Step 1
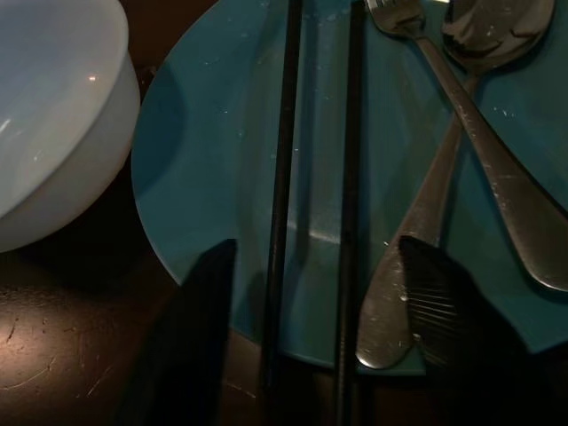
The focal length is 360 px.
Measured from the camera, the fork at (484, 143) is 117 millimeters away.
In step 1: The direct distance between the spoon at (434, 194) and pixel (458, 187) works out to 8 millimeters.
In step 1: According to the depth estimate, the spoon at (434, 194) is 117 millimeters from the camera.
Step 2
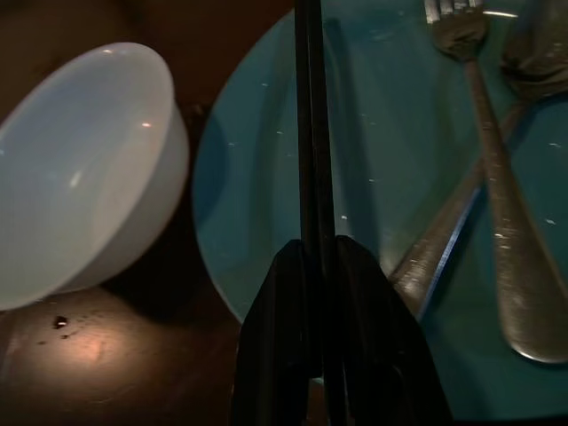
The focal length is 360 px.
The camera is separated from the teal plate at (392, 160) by 143 millimeters.
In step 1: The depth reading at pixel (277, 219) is 123 millimeters.
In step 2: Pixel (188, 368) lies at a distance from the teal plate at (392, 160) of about 117 millimeters.
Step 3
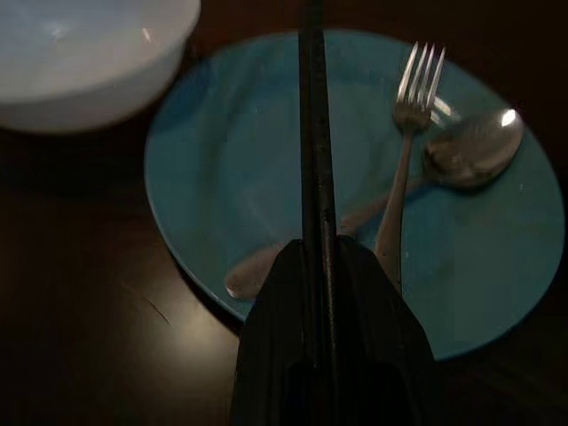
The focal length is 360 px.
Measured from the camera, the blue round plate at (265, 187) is 174 millimeters away.
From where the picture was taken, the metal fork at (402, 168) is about 187 millimeters away.
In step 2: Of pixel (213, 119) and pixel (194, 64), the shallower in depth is pixel (213, 119).
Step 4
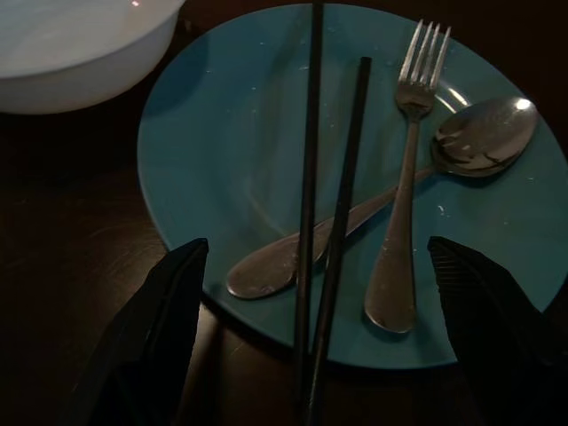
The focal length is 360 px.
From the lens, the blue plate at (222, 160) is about 154 millimeters away.
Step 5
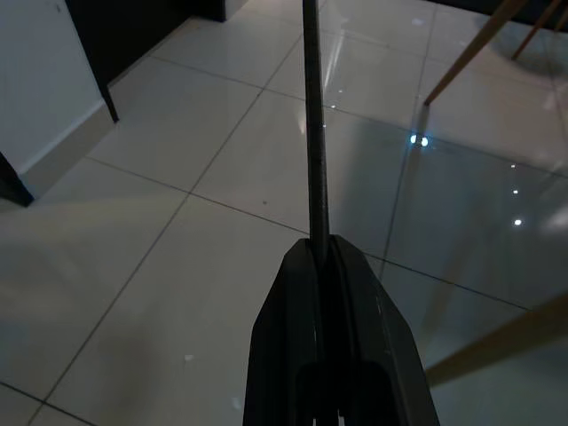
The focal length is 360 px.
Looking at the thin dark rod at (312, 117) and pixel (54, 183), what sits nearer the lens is the thin dark rod at (312, 117).
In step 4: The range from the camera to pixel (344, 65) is 191 millimeters.
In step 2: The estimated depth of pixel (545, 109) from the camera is 127 millimeters.
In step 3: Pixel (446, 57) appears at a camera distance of 247 millimeters.
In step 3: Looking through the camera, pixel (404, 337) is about 70 millimeters away.
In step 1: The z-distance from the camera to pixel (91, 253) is 144 millimeters.
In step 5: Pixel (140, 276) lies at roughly 774 millimeters from the camera.
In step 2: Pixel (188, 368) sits 144 millimeters from the camera.
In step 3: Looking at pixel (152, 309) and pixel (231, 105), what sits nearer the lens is pixel (152, 309).
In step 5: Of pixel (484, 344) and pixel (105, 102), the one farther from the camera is pixel (105, 102).
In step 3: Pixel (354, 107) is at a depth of 204 millimeters.
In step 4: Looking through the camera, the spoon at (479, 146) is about 163 millimeters away.
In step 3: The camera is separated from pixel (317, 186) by 104 millimeters.
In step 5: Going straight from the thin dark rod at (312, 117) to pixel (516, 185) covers 1123 millimeters.
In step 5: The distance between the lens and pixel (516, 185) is 1016 millimeters.
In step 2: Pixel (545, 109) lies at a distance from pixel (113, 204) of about 200 millimeters.
